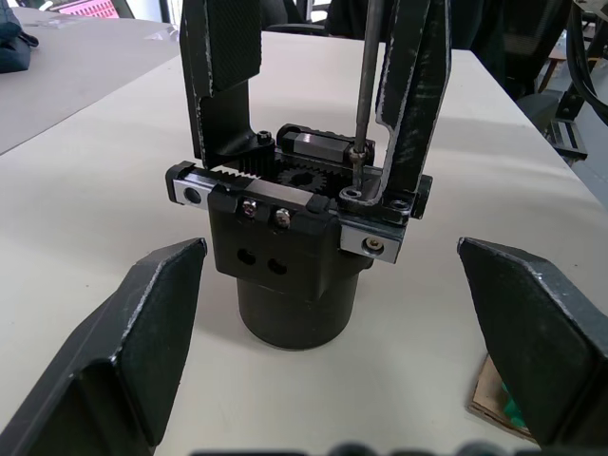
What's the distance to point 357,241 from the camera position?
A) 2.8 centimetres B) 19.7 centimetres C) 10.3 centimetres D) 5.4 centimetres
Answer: C
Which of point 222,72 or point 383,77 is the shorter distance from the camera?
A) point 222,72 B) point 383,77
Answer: B
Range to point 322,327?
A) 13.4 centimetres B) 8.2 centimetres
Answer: A
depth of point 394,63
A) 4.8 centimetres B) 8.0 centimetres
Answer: B
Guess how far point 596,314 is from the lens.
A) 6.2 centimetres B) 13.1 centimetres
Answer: A
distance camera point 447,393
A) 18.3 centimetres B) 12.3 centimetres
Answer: B
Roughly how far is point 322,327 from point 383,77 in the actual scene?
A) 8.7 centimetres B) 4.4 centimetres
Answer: A
